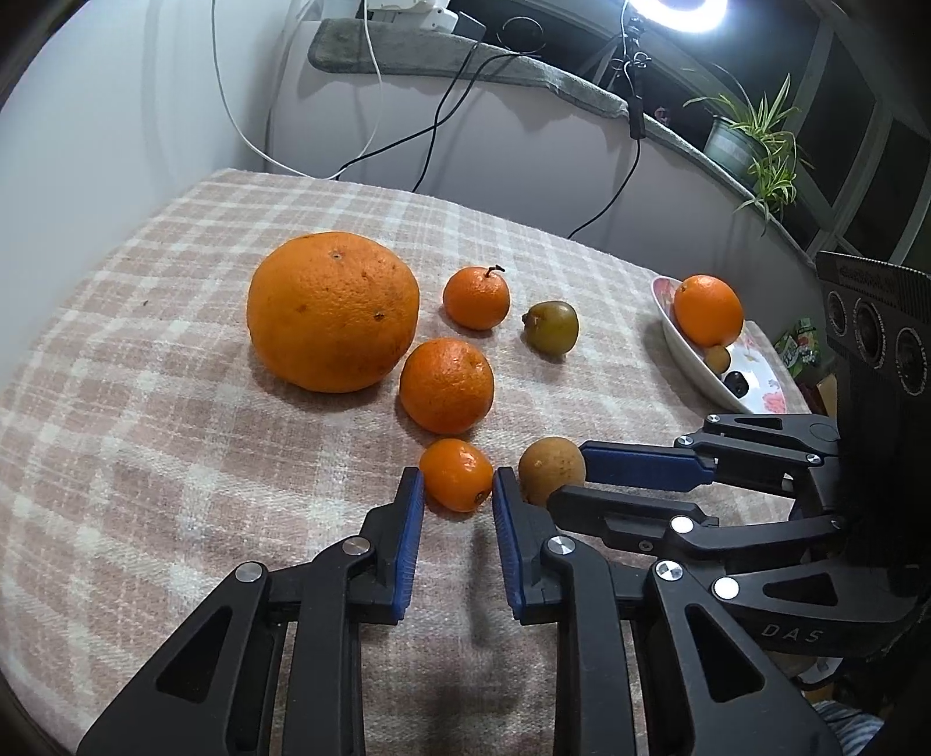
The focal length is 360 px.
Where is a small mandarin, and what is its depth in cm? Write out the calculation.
Position in the image: (457, 471)
Opposite edges: (428, 446), (483, 500)
Size in pixels = √((483 - 428)² + (500 - 446)²) = 77 px
Physical size ≈ 2.7 cm
Distance = focal length · physical size / size in pixels = 360 · 2.7 / 77 = 12.6 cm
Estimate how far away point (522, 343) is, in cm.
21.0
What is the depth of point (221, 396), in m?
0.126
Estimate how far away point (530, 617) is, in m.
0.066
